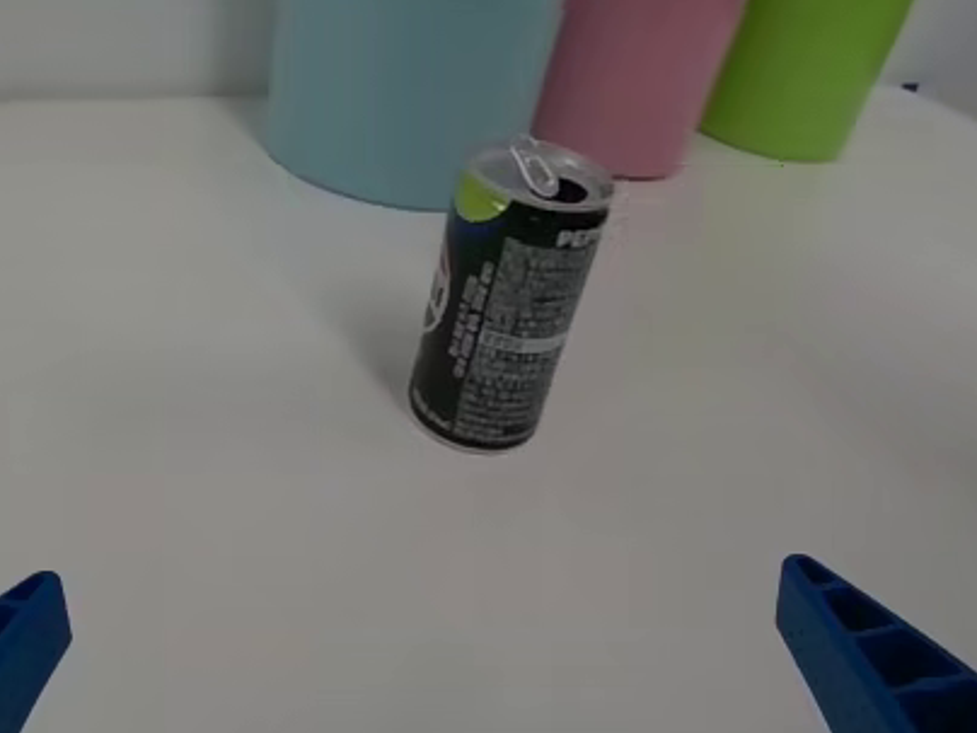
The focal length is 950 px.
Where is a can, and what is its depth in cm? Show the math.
Position in the image: (509, 296)
Endpoints: (451, 441), (552, 146)
Size in the image = √((552 − 451)² + (441 − 146)²) = 312 px
Actual size ≈ 11.2 cm
Depth = focal length × actual size / size in the image = 950 × 11.2 / 312 = 34.1 cm
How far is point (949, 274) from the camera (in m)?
0.576
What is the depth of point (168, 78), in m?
0.572
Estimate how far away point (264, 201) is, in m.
0.490
